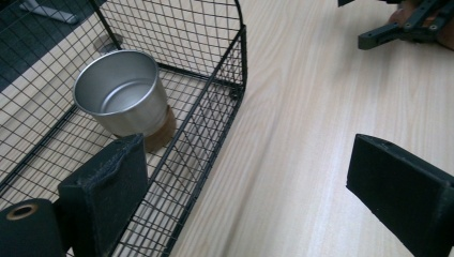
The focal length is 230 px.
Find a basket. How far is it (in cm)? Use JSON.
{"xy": [194, 67], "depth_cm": 34.1}
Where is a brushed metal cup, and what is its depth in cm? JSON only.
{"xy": [119, 92], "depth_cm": 26.0}
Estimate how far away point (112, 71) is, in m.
0.240
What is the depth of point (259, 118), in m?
0.291
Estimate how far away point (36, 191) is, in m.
0.259
